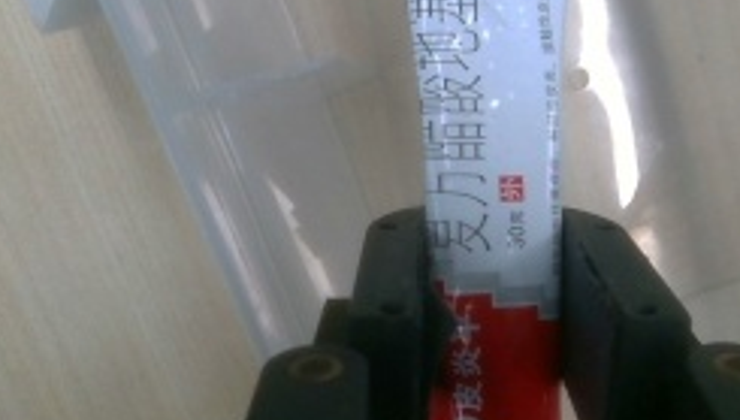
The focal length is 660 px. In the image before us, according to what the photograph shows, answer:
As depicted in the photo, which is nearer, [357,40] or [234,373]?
[357,40]

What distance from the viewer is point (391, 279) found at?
8.2 cm

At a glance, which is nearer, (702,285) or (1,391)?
(702,285)

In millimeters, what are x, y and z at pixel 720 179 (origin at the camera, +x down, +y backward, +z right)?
(-9, -183, 102)

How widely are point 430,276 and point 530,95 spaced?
0.028 meters

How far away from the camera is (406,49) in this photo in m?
0.183

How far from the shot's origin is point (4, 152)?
7.81 inches

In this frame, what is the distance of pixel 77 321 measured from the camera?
8.18 inches

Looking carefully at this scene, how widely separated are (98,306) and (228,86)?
0.259 feet

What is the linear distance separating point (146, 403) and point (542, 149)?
0.170 metres

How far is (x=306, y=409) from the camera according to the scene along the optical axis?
64 mm

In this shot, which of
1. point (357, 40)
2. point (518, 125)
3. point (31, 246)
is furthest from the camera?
point (31, 246)

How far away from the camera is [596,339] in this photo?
77 millimetres

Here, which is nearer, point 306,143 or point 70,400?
point 306,143

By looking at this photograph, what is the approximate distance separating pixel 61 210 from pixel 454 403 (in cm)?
15.2

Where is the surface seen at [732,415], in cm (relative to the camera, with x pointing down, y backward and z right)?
(2.0, -5.9, 3.4)

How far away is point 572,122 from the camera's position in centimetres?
18.3

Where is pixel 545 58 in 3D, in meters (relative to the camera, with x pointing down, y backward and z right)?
(-0.020, -0.086, 0.023)

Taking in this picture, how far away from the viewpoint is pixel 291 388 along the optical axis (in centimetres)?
6.7

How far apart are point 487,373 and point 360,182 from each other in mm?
109

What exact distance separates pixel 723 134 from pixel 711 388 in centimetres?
14.1

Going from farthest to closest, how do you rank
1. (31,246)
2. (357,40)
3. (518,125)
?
(31,246) → (357,40) → (518,125)

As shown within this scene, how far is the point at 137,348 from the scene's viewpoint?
0.683 ft
